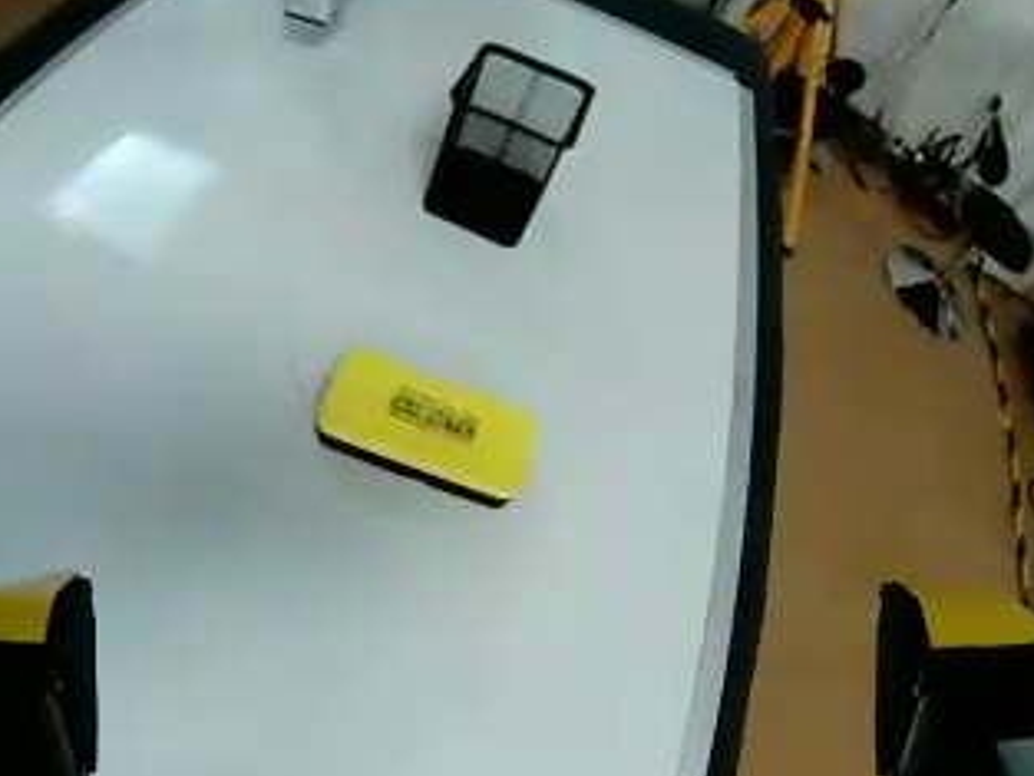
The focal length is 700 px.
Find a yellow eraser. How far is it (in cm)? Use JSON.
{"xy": [450, 437], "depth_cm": 34.3}
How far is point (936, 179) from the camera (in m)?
2.34
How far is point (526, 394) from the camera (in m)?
0.40
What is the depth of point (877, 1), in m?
2.12
